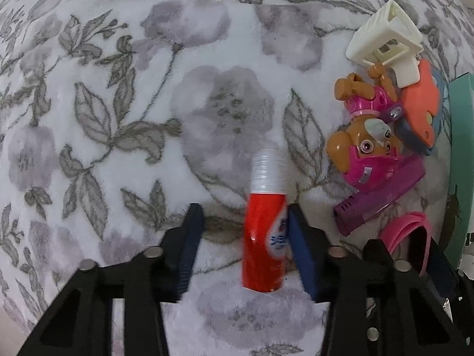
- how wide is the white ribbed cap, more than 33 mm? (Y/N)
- N.
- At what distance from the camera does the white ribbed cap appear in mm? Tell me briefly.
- About 116 mm from the camera.
